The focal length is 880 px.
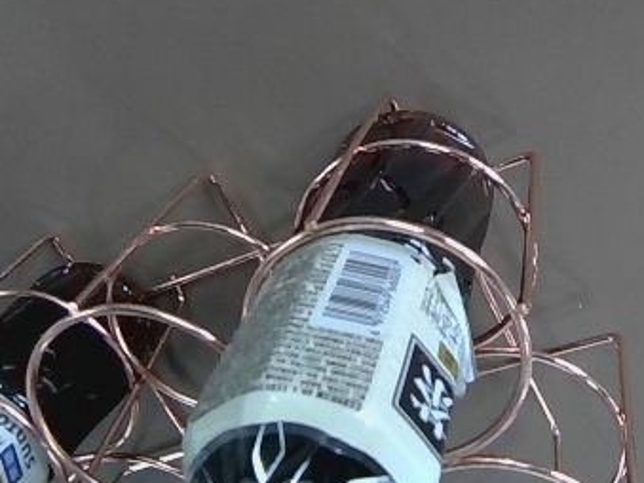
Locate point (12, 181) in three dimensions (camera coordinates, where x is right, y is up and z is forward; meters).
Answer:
(-0.140, 0.028, 0.404)

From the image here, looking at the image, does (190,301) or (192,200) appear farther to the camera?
(190,301)

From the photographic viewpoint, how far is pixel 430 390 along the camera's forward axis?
212 mm

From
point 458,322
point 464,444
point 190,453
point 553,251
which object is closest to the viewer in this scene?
point 190,453

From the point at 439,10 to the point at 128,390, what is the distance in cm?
20.4

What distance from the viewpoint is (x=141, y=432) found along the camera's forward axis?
18.18 inches

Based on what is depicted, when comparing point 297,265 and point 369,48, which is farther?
point 369,48

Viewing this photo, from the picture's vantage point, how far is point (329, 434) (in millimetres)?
191

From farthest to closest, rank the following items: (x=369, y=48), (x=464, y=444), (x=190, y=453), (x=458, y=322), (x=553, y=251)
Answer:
(x=464, y=444) > (x=553, y=251) > (x=369, y=48) > (x=458, y=322) > (x=190, y=453)

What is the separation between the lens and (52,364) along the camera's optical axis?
1.135ft

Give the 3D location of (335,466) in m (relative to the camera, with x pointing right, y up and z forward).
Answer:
(0.003, -0.047, 0.190)

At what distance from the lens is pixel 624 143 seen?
339mm

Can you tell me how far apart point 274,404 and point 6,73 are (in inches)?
9.66

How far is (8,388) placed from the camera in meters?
0.326

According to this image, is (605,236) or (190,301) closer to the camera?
(605,236)

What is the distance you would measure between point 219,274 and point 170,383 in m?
0.070

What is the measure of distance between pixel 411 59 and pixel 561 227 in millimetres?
95

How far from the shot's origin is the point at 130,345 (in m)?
0.382

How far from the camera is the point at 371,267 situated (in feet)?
0.765

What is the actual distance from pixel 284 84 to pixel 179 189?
0.232ft

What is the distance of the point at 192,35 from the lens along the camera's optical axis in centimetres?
35.3

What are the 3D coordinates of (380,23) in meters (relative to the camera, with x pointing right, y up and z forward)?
(0.023, 0.085, 0.335)

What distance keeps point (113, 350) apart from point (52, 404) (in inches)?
1.42
